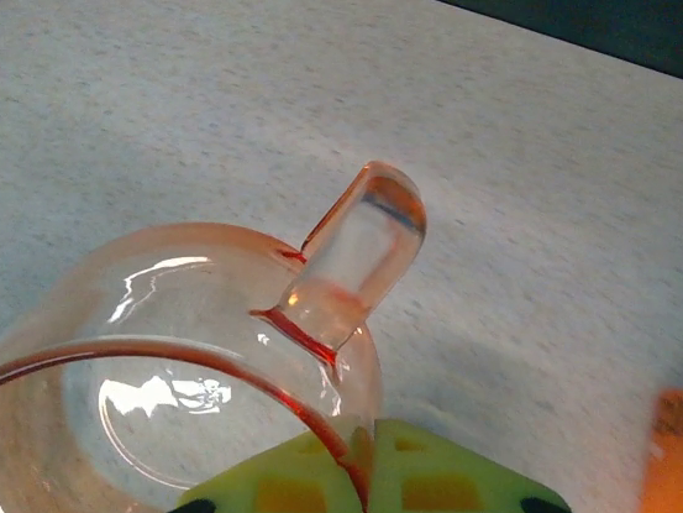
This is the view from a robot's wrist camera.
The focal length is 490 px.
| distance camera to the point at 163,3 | 438 millimeters |
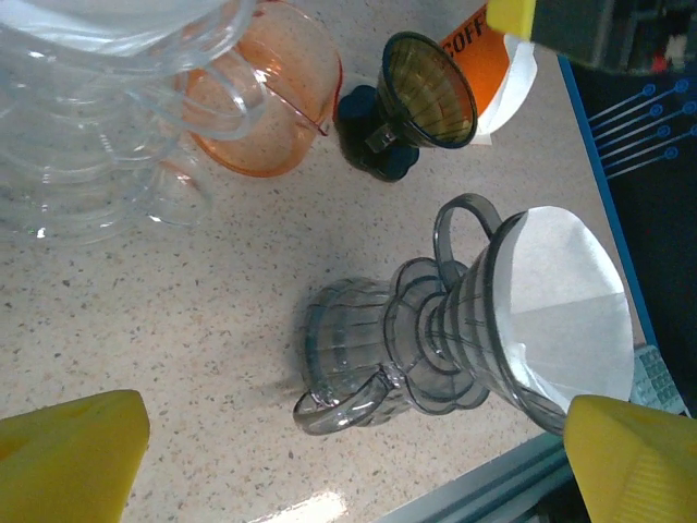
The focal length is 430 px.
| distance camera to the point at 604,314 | 220 millimeters |
